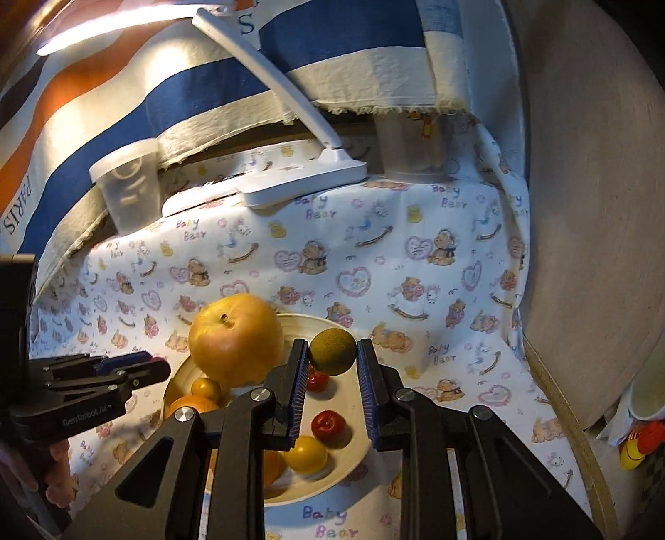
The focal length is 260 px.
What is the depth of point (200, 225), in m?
0.233
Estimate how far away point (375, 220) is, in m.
0.236
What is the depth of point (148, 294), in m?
0.274
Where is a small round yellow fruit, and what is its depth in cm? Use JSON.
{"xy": [333, 349], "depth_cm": 11.5}
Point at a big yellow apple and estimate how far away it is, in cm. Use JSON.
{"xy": [236, 340], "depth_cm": 17.7}
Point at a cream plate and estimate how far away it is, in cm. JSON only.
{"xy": [340, 396], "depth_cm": 20.2}
